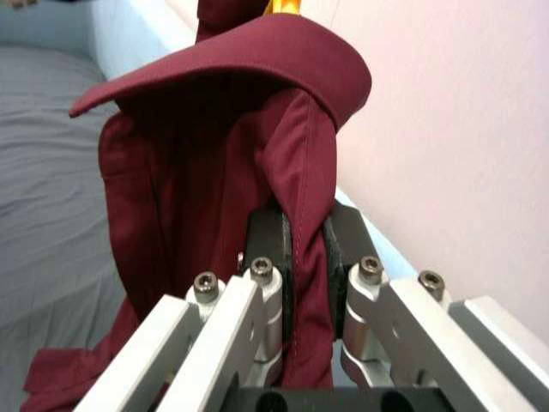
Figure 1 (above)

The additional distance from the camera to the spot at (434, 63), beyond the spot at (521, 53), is 8 cm.
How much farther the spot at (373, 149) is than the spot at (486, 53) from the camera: 16 cm.
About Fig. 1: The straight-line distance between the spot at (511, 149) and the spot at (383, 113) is 22 cm.
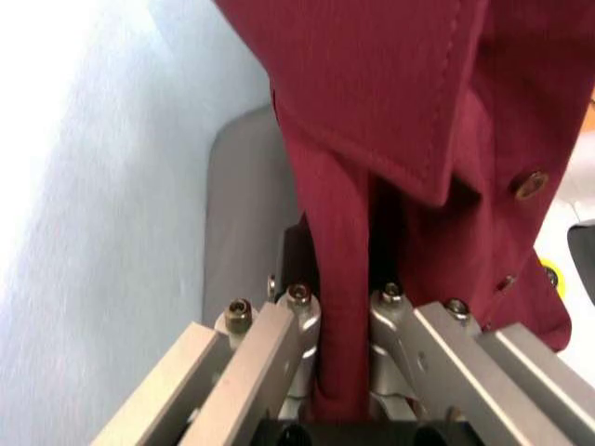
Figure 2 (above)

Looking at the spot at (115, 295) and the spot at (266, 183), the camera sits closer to the spot at (115, 295).
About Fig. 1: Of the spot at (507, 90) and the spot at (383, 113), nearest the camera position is the spot at (507, 90).
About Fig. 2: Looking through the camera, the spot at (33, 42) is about 36 cm away.
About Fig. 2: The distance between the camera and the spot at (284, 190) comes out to 64 cm.
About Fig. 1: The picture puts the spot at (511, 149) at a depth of 46 cm.
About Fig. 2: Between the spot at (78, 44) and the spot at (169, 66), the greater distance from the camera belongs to the spot at (169, 66).
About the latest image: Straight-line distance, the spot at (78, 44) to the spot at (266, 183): 36 cm.
